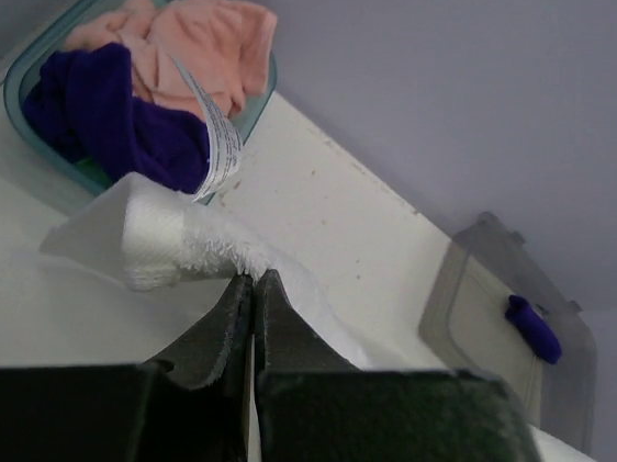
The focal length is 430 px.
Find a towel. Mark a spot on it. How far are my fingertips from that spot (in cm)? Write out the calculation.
Where the fingertips would meet: pixel (260, 272), depth ≈ 14.8 cm
Towel: pixel (219, 36), depth ≈ 60.5 cm
Forward = object depth − fingertip depth = 60.5 − 14.8 = 45.7 cm
Right of the fingertips ≈ -8.4 cm
Down from the fingertips ≈ -25.9 cm
Distance = √(forward² + right² + down²) = √(45.7² + (-8.4)² + (-25.9)²) = 53.2 cm
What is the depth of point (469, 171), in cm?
75.2
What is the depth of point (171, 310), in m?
0.53
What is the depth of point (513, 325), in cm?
90.6
